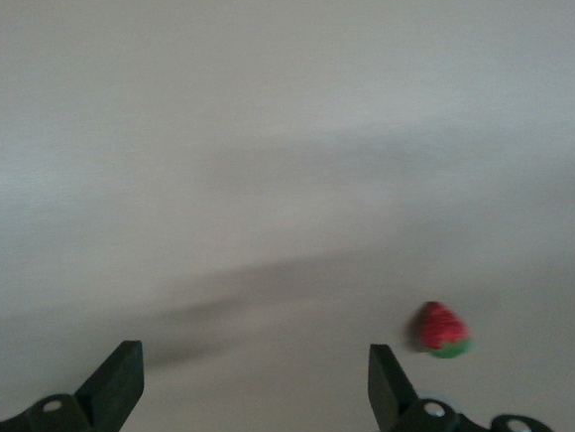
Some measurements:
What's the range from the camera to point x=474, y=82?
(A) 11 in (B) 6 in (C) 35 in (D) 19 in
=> A
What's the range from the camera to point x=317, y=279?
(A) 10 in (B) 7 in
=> A
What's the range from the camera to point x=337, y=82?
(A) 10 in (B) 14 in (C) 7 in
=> A
